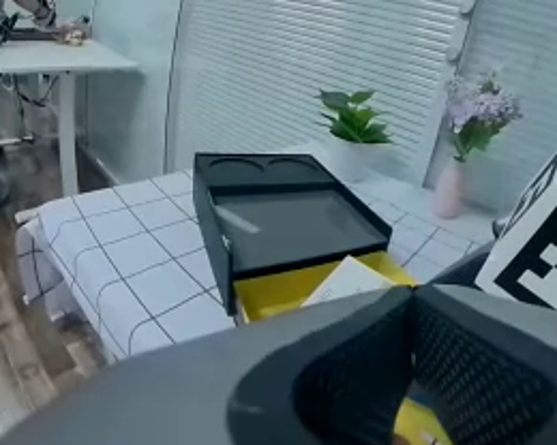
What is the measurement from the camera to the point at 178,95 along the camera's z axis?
1.312 meters

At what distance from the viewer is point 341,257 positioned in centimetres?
39.0

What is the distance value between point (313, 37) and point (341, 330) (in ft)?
2.903

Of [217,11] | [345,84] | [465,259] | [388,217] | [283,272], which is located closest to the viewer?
[465,259]

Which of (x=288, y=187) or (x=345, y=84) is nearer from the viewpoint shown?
(x=288, y=187)

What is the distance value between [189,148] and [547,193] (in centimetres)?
137.6

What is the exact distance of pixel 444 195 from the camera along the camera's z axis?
22.72 inches

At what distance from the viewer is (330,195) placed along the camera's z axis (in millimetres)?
497

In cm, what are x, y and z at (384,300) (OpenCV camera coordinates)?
(3.3, 2.7, 10.4)

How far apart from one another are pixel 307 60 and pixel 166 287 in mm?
706

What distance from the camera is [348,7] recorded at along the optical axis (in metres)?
0.696

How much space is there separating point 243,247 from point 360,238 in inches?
5.75

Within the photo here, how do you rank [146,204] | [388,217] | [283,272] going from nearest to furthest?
[283,272], [146,204], [388,217]

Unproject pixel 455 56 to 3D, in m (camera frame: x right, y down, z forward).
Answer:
(0.362, -0.350, 0.553)

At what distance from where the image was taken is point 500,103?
38.1 cm

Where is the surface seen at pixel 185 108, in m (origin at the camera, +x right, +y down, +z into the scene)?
(-0.391, -0.436, 1.304)

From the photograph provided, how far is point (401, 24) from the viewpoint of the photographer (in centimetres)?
61.6

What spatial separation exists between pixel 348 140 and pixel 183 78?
90.2 centimetres

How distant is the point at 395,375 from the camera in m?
0.104

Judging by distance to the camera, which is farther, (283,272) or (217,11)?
(217,11)

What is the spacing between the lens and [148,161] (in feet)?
5.400

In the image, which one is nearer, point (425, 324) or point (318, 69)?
point (425, 324)

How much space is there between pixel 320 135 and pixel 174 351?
858 millimetres
